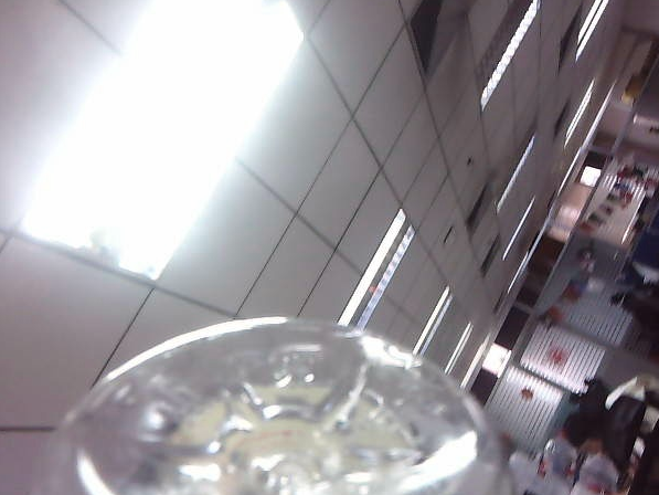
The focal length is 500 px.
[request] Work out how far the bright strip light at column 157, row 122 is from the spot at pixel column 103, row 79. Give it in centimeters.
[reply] 22 cm
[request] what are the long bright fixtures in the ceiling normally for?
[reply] They light up the room.
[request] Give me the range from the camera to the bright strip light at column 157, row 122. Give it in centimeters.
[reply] 163 cm
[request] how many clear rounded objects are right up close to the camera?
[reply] There is one.
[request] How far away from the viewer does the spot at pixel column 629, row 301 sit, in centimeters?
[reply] 561 cm
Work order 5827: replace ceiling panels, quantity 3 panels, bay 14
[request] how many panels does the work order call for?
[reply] It calls for 3 panels.
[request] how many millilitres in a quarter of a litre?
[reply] A quarter of a litre is 250 millilitres.
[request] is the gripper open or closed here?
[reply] Can't tell, no fingers visible
